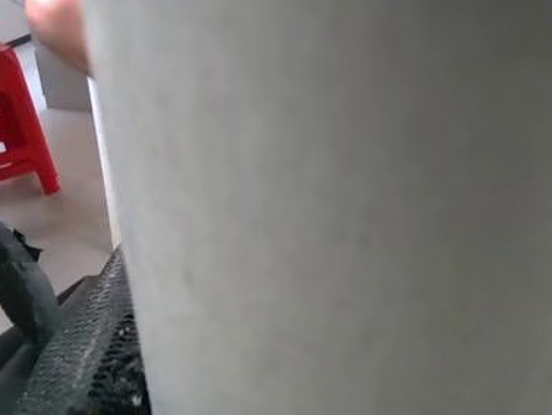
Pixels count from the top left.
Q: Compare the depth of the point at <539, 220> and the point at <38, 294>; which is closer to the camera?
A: The point at <539, 220> is closest.
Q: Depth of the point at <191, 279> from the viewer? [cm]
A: Around 5.6 cm.
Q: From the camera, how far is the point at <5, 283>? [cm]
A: Roughly 26.5 cm from the viewpoint.
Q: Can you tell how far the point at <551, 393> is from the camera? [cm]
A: The camera is 5.8 cm from the point at <551, 393>.
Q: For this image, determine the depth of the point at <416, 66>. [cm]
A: 4.1 cm or so.
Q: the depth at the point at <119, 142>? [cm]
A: Somewhere near 5.5 cm.
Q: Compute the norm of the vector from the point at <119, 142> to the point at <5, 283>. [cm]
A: 23.9 cm
